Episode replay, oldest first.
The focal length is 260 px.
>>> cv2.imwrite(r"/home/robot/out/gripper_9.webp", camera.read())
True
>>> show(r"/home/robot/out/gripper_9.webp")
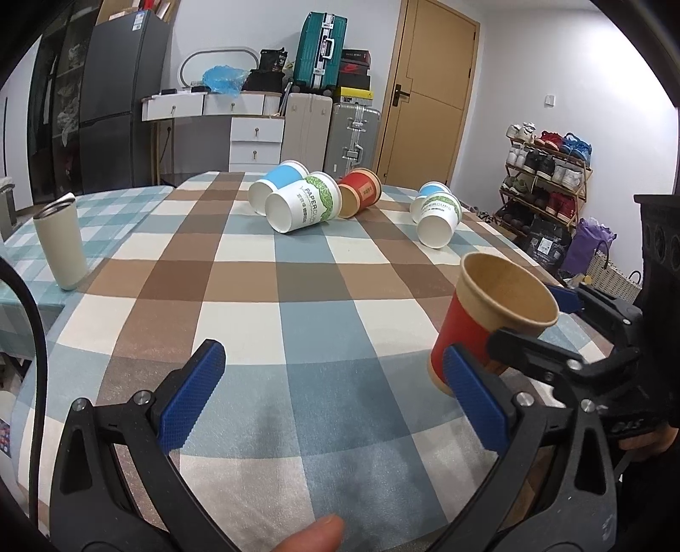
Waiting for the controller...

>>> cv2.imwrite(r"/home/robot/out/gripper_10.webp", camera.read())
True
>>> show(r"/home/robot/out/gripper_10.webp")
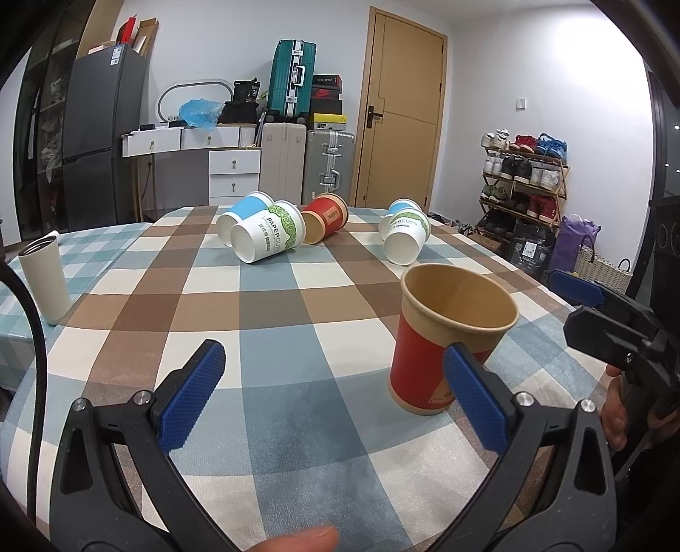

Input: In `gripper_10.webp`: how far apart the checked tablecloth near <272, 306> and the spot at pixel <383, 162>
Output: 97.8 inches
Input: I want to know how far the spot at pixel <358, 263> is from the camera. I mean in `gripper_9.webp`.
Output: 11.7 inches
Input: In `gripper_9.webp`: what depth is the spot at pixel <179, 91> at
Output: 47.5 inches
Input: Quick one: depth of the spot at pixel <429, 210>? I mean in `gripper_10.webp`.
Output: 111.5 inches
